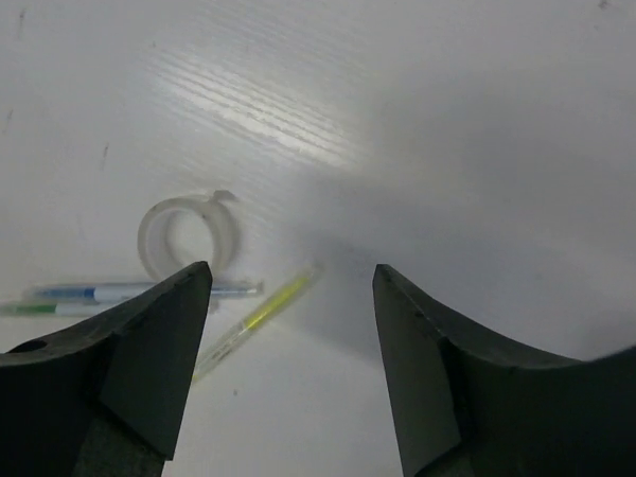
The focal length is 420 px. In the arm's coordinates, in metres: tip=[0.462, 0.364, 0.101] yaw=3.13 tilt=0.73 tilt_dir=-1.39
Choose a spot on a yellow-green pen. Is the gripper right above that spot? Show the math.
Yellow-green pen: pixel (265, 313)
Where the gripper would land: (321, 232)
Error right in the picture ≈ -0.033 m
Error up in the picture ≈ -0.048 m
Picture right, in the arm's axes = (cos(yaw), sin(yaw)) = (cos(3.13), sin(3.13)) = (-1.000, 0.012)
Picture up, in the arm's axes = (-sin(yaw), cos(yaw)) = (-0.012, -1.000)
Move = error right · picture right + error up · picture up = -0.033 · (-1.000, 0.012) + (-0.048) · (-0.012, -1.000) = (0.034, 0.048) m
Target = tip + move = (0.462, 0.364) + (0.034, 0.048) = (0.496, 0.412) m
Distance to move = √(0.034² + 0.048²) = 0.059 m
Lined up (within 0.02 m)? 0.059 ≥ 0.02, so no
